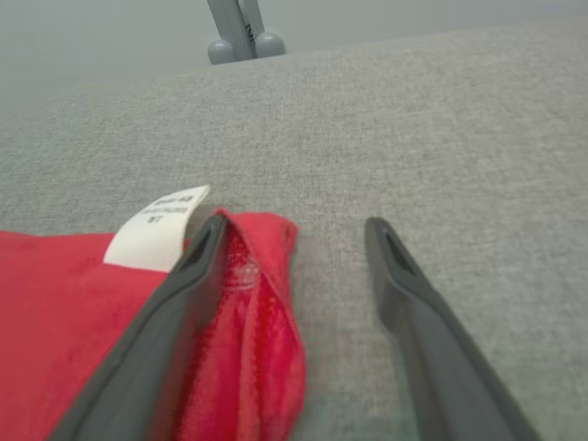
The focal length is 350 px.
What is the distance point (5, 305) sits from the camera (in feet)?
0.36

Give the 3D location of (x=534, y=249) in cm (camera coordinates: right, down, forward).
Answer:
(6.8, 0.8, 9.5)

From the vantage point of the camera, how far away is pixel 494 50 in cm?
16.2

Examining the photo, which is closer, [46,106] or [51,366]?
[51,366]

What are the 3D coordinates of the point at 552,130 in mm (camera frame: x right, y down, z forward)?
(94, -33, 121)

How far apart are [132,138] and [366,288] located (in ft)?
0.43

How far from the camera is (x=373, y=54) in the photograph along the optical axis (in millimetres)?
176

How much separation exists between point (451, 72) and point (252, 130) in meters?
0.10

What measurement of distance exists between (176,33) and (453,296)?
1.654ft

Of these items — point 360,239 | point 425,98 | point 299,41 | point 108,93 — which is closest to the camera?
point 360,239

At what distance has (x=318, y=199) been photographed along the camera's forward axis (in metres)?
0.12

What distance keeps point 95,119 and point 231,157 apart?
0.10 m

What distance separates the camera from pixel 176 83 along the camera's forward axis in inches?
7.68

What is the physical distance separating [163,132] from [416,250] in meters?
0.12

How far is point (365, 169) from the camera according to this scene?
0.405 feet

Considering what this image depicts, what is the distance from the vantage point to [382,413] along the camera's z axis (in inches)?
3.08

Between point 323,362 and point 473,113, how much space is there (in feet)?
0.36

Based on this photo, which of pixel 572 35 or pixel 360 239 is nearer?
pixel 360 239

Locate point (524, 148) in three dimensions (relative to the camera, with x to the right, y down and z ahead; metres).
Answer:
(0.081, -0.026, 0.118)

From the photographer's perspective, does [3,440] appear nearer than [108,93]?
Yes

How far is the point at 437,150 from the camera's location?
0.12m

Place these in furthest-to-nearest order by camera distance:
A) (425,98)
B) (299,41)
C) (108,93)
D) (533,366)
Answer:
(299,41) → (108,93) → (425,98) → (533,366)

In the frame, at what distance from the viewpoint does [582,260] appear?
0.09m
